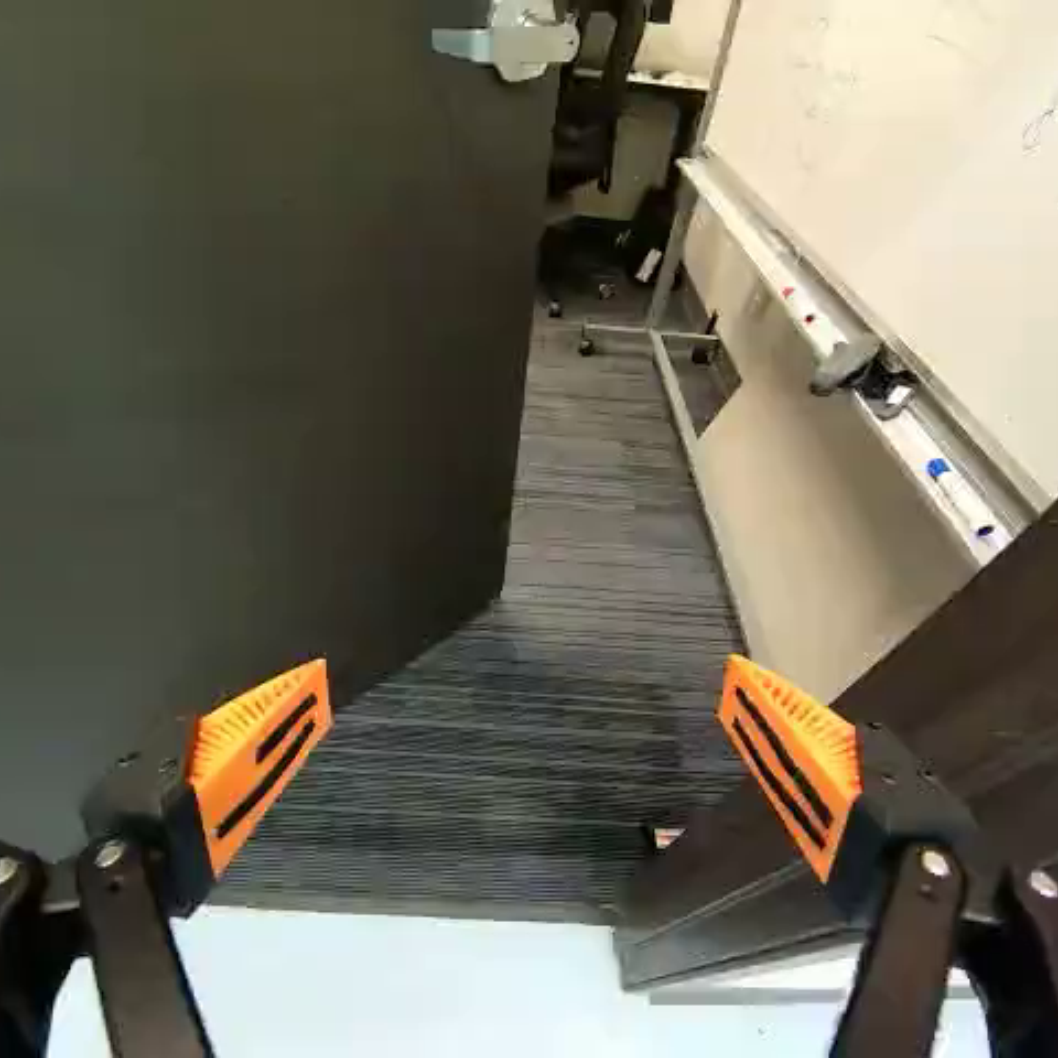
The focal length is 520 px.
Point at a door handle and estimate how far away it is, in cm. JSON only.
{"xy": [525, 38], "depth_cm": 47.9}
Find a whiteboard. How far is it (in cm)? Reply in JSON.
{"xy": [981, 164], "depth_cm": 63.1}
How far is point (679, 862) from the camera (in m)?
0.658
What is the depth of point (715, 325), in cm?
218.5
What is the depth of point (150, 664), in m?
0.719
